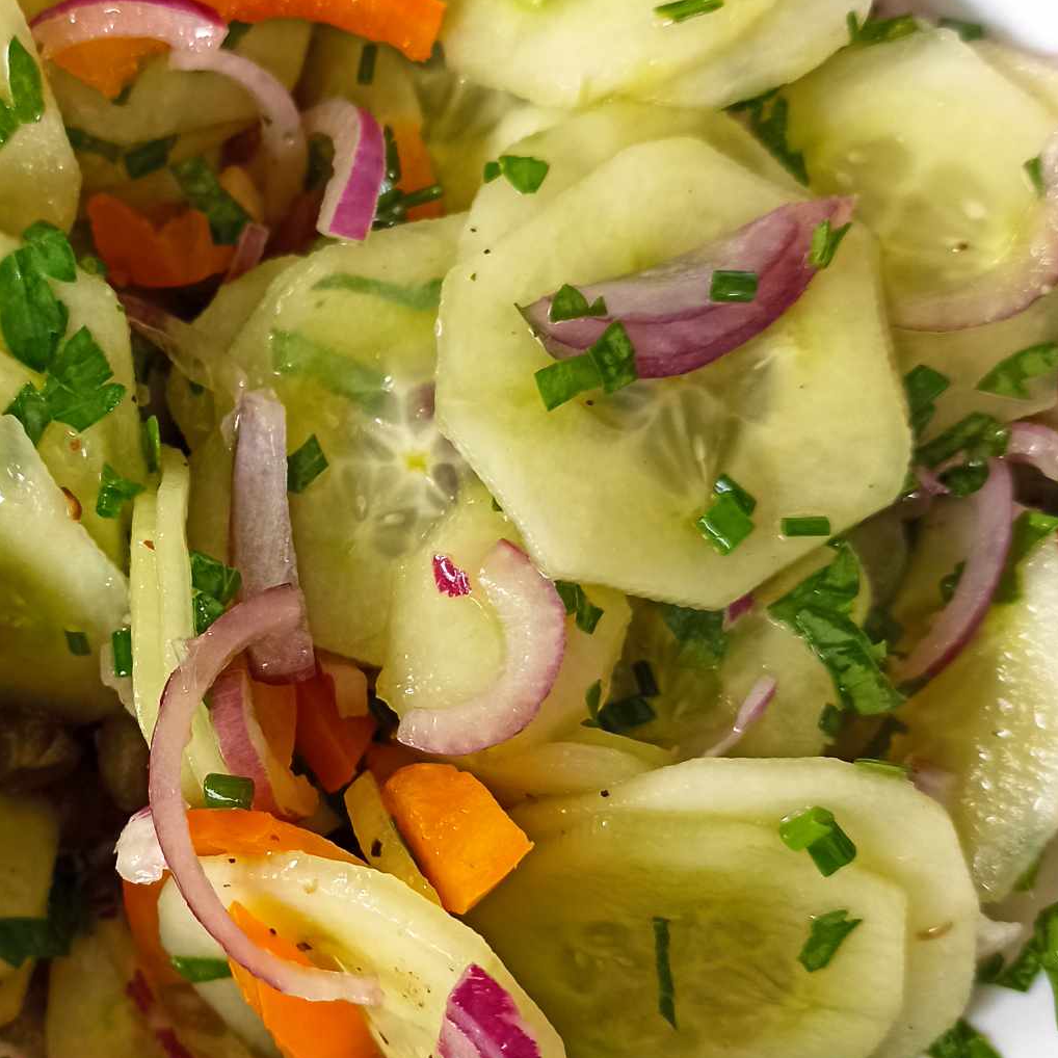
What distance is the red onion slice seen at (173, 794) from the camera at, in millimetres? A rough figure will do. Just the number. 177
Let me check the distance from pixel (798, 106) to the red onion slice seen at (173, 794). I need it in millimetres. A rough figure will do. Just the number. 85
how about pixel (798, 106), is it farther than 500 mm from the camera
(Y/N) N
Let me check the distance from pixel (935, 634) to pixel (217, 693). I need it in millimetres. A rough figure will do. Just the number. 64
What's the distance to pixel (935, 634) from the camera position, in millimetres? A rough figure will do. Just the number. 196
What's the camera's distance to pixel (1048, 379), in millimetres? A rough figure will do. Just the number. 196
